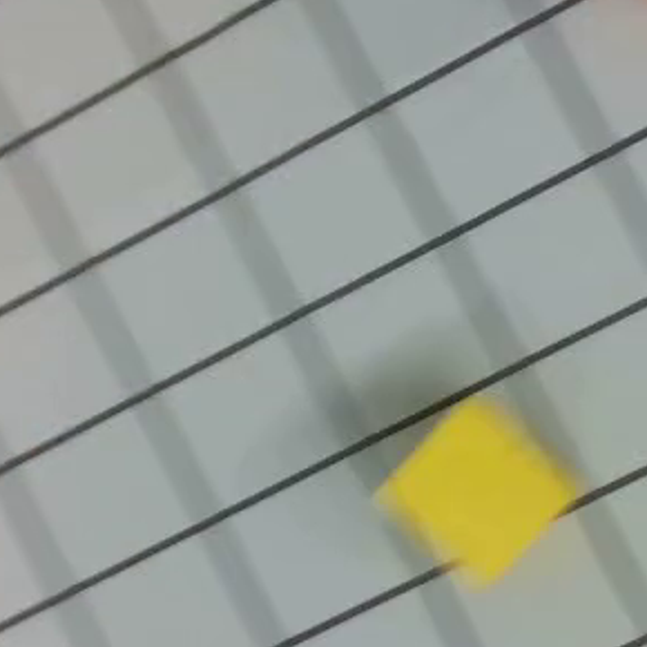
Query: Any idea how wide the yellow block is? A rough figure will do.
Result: 36 mm.
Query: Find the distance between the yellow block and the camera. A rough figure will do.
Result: 328 mm.
